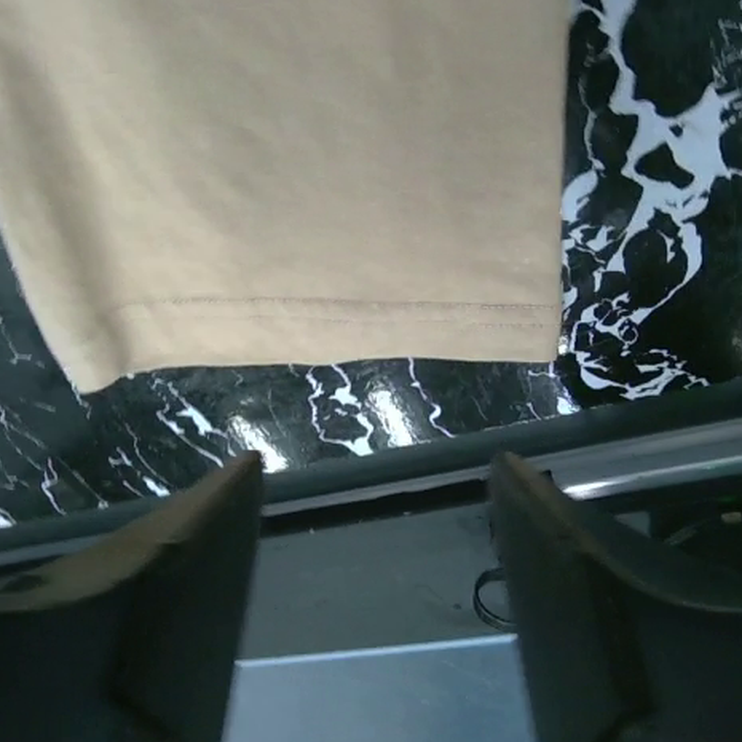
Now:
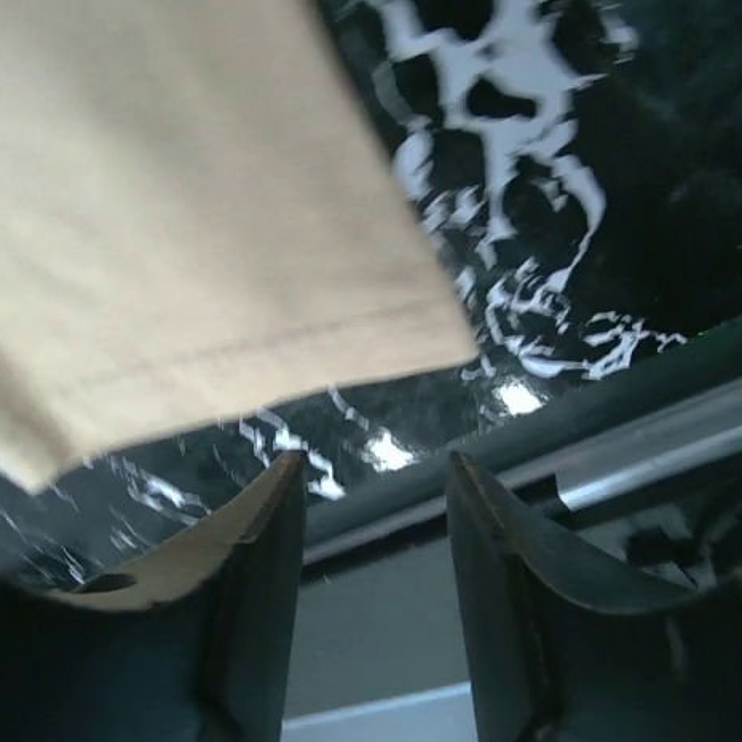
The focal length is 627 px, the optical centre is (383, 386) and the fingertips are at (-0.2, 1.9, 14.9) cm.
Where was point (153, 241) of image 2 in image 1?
[326, 191]
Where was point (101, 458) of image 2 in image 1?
[148, 372]
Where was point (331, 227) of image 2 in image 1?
[491, 224]
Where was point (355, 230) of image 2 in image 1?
[509, 232]
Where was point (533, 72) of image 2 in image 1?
[697, 155]
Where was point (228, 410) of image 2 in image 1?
[308, 359]
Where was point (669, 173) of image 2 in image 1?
out of view
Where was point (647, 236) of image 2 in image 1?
[717, 299]
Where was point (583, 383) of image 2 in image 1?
[617, 400]
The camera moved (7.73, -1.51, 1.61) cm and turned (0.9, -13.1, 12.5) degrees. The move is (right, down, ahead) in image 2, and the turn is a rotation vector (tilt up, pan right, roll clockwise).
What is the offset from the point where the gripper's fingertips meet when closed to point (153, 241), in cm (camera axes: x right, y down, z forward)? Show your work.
In image 1: (326, 191)
Lens distortion: small
Without the rotation = (326, 191) rotated by (-0.9, 13.1, -12.5) degrees = (429, 203)
Shift in x = 429 - 153 = 276 px
Pixels from centre = 429 - 383 = 46 px
Depth = (focal length * move right - pixels from centre * move ahead) / shift = (627 * 7.73 - 46 * 1.61) / 276 = (4846.71 - 74.06) / 276 = 4772.65 / 276 = 17.3 cm
Right of the camera = (x - centre x) * depth / focal length = (153 - 383) * 17.3 / 627 = -6.3 cm
Down from the camera = (y - centre y) * depth / focal length = (241 - 386) * 17.3 / 627 = -4.0 cm
Offset = (right, down, depth) - fingertips = (-6.3, -4.0, 17.3) - (-0.2, 1.9, 14.9) = (-6.1, -5.9, 2.4) cm
Would closing now pinch that exact spot? no
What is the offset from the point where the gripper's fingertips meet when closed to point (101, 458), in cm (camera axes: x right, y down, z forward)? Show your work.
In image 1: (148, 372)
Lens distortion: small
Without the rotation = (148, 372) rotated by (-0.9, 13.1, -12.5) degrees = (303, 416)
Shift in x = 303 - 101 = 202 px
Pixels from centre = 303 - 383 = -80 px
Depth = (focal length * move right - pixels from centre * move ahead) / shift = (627 * 7.73 - (-80) * 1.61) / 202 = (4846.71 - (-128.8)) / 202 = 4975.51 / 202 = 24.6 cm
Right of the camera = (x - centre x) * depth / focal length = (101 - 383) * 24.6 / 627 = -11.1 cm
Down from the camera = (y - centre y) * depth / focal length = (458 - 386) * 24.6 / 627 = 2.8 cm
Offset = (right, down, depth) - fingertips = (-11.1, 2.8, 24.6) - (-0.2, 1.9, 14.9) = (-10.9, 0.9, 9.7) cm
Would closing now pinch that exact spot? no
